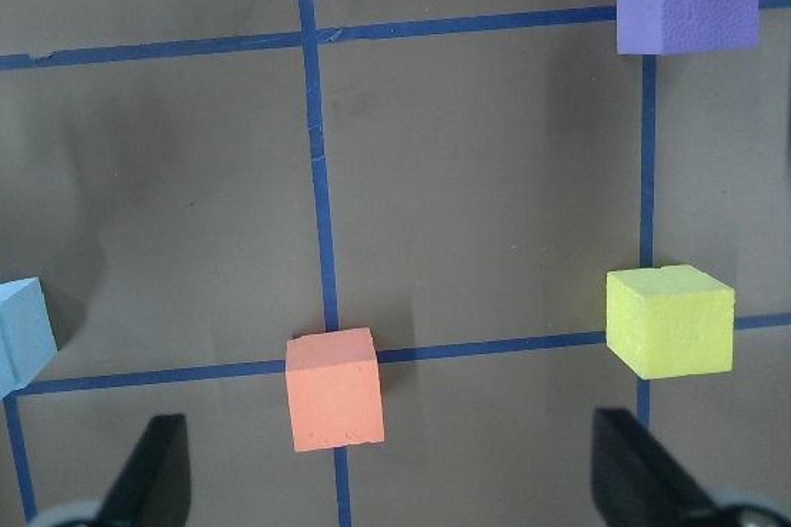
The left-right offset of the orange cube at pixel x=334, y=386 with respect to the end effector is 1.5 cm to the left.
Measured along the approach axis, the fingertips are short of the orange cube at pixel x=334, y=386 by 27.1 cm.
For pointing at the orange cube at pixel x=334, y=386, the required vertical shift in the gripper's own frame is down.
